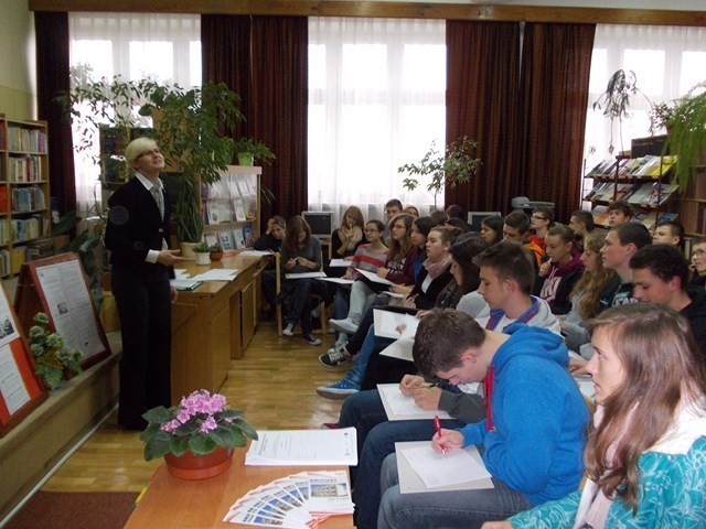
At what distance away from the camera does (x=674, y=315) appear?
1.20m

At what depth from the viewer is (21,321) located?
3.12 m

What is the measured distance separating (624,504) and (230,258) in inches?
177

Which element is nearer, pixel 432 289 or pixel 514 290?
pixel 514 290

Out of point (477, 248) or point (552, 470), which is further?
point (477, 248)

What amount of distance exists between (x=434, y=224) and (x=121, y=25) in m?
4.90

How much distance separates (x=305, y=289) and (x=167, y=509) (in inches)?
155

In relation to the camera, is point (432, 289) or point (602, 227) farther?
point (602, 227)

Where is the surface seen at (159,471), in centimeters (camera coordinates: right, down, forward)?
(-56, 60, 177)

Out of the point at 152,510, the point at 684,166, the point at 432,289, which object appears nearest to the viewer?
the point at 152,510

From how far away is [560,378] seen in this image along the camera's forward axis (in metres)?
1.65

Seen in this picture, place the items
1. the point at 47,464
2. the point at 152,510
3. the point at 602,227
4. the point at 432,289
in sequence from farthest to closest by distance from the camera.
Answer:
1. the point at 602,227
2. the point at 432,289
3. the point at 47,464
4. the point at 152,510

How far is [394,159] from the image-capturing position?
299 inches

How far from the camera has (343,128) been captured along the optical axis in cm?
756

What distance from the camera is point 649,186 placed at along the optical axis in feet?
20.7

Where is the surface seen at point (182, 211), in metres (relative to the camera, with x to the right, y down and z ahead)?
(-1.35, -0.42, 4.87)

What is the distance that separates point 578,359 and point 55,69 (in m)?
7.04

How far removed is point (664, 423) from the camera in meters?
1.14

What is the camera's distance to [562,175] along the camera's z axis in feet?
25.2

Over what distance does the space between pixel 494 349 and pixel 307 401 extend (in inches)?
87.5

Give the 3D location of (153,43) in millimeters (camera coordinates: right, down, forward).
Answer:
(-2366, -2628, 7309)

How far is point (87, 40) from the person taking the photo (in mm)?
7262

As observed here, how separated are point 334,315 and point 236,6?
4.07 meters
